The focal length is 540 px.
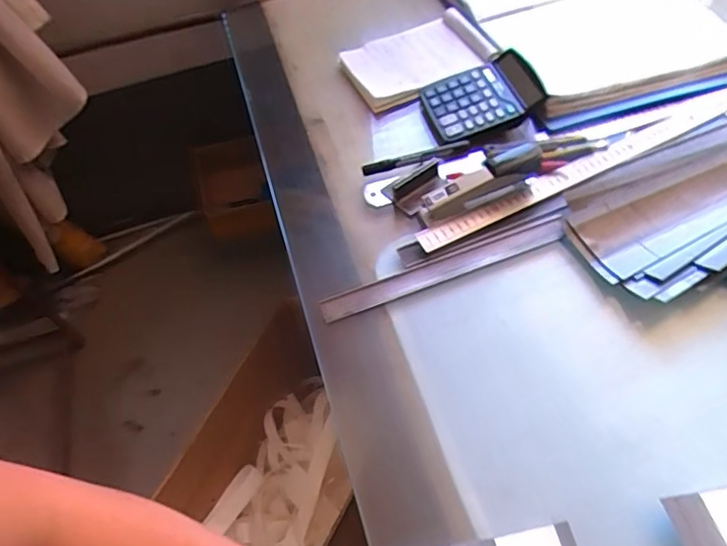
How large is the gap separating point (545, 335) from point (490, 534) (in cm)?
20.6

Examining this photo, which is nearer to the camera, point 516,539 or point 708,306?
point 516,539

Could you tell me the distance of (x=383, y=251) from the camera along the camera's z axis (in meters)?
0.633

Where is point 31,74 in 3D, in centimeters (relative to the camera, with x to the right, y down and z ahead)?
(-71.1, -42.5, 116.5)

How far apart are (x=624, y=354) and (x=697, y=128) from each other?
38.1 centimetres

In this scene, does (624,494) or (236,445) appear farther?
(236,445)

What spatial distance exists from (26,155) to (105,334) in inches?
21.43

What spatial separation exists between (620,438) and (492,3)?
0.840 m

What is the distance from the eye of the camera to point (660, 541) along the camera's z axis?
43.1 cm

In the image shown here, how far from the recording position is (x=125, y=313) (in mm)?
1603

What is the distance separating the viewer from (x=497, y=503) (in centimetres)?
46.9

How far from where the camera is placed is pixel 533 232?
62.9 centimetres

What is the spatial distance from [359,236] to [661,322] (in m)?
0.346

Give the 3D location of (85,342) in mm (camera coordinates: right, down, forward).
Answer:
(-793, 198, 1547)

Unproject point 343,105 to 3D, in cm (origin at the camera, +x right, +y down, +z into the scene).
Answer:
(-3.2, -26.4, 85.4)

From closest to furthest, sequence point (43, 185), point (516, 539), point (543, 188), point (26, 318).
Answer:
point (516, 539), point (543, 188), point (43, 185), point (26, 318)

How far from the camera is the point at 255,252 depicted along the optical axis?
5.304ft

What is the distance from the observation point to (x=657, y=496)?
0.450 metres

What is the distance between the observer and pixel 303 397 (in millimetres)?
1171

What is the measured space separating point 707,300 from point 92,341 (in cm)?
150.9

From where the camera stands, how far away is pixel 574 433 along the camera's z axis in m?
0.500

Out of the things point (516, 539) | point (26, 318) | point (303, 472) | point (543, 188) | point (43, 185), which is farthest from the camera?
point (26, 318)

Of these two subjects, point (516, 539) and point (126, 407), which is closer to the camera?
point (516, 539)
